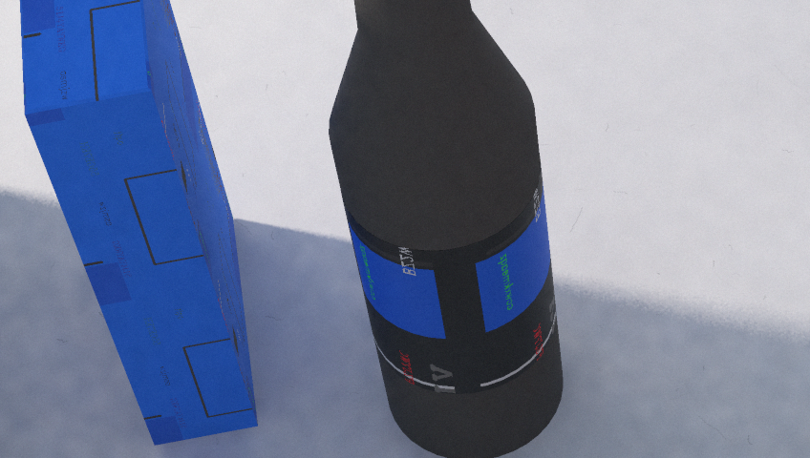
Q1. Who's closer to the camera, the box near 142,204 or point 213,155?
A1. the box near 142,204

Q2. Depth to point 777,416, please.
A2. 699 millimetres

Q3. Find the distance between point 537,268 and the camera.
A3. 645 millimetres

